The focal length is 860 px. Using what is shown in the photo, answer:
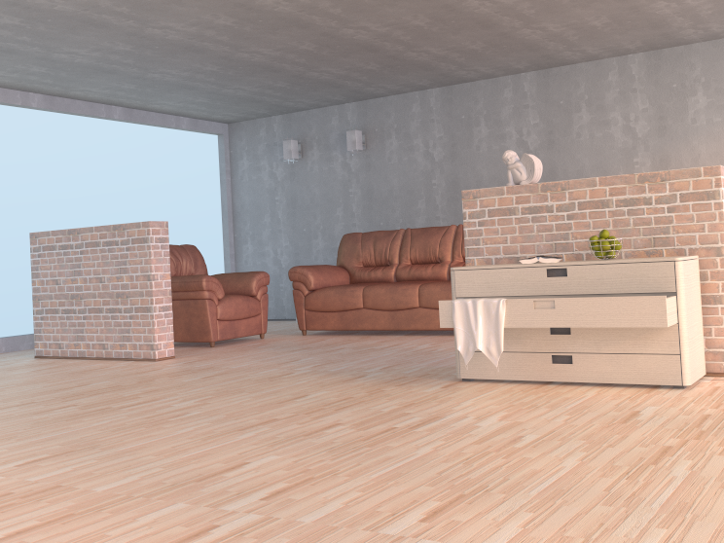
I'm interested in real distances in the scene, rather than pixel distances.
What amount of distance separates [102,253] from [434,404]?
12.1ft

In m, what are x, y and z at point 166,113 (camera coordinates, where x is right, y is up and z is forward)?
(-2.23, 1.81, 9.72)

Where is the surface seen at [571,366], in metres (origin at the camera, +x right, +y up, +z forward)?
(1.04, -0.47, 4.34)

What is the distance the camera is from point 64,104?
853 centimetres

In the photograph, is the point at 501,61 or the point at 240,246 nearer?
the point at 501,61

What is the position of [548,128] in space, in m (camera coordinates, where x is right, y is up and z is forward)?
(1.84, 1.41, 8.57)

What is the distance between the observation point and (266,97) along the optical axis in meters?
9.15

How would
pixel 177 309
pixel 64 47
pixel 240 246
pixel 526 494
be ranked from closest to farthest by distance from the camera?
pixel 526 494 → pixel 64 47 → pixel 177 309 → pixel 240 246

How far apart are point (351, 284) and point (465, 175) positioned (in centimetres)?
197

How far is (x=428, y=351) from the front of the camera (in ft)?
20.3

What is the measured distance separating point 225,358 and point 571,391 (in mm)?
3017

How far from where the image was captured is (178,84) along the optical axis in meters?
8.21

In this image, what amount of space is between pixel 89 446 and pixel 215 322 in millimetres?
3957

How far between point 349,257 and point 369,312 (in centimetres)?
106

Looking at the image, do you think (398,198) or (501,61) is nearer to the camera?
(501,61)

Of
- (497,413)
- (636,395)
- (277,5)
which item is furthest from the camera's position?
(277,5)

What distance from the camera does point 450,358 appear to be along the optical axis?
5732 millimetres

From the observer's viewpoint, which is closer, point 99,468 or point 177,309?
point 99,468

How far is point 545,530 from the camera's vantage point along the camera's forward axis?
7.01 feet

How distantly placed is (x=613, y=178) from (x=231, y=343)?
4.12 meters

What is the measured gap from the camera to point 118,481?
282 centimetres

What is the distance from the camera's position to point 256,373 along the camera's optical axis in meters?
5.46

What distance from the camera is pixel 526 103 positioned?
28.5 feet
